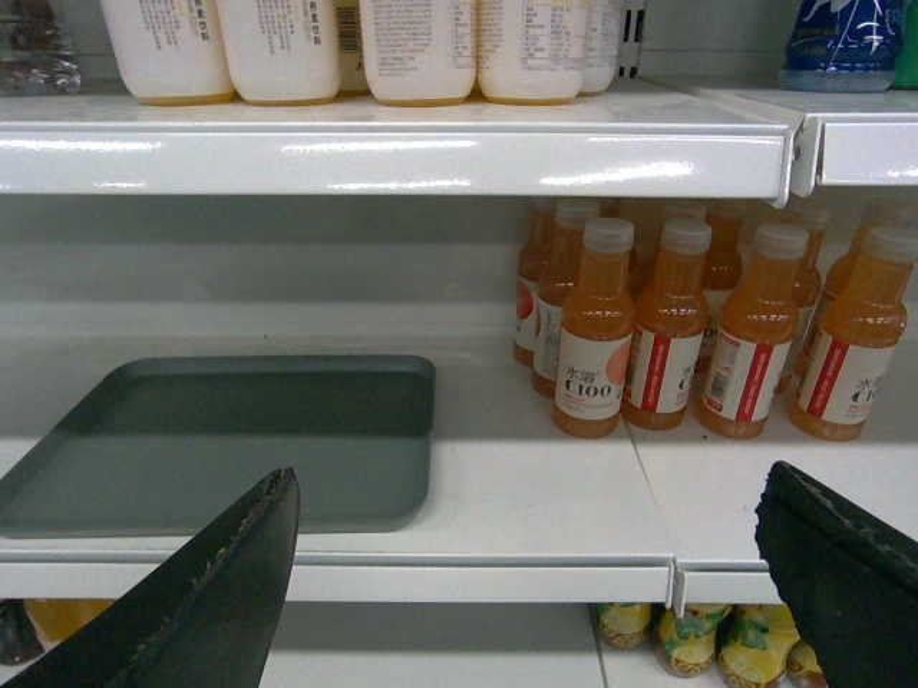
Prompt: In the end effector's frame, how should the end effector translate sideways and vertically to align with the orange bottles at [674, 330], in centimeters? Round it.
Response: right 16, down 16

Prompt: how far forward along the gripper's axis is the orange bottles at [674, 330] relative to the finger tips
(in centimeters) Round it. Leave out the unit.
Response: 37

